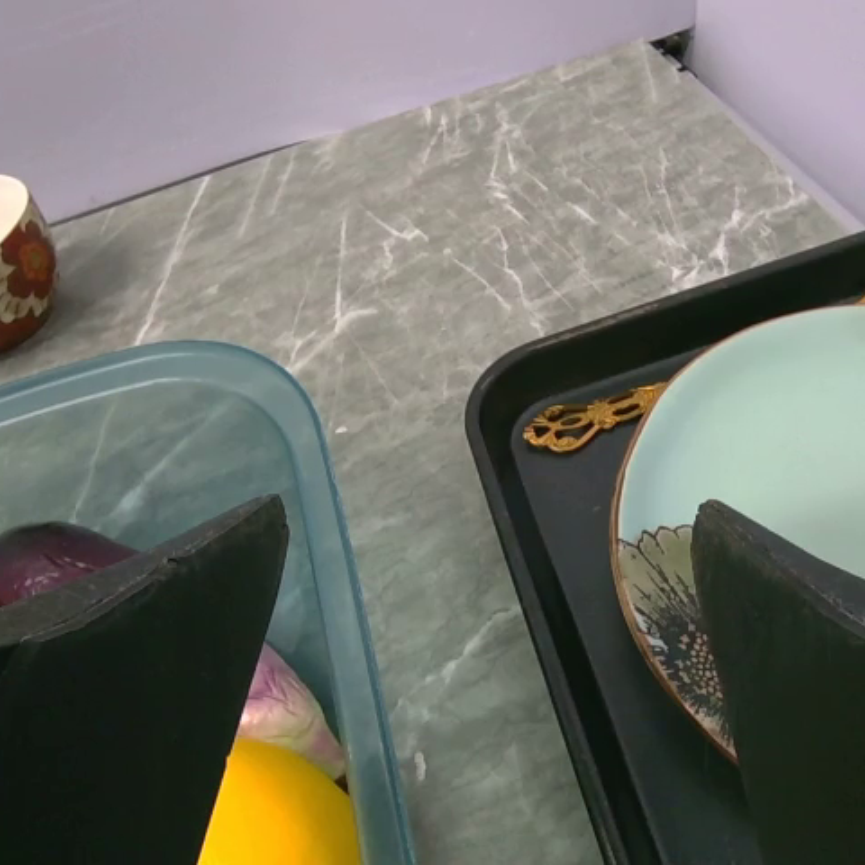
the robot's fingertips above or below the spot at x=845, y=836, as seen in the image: Above.
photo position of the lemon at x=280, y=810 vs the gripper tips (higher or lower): Lower.
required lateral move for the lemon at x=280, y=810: Left.
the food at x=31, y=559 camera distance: 0.252 meters.
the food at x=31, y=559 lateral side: Left.
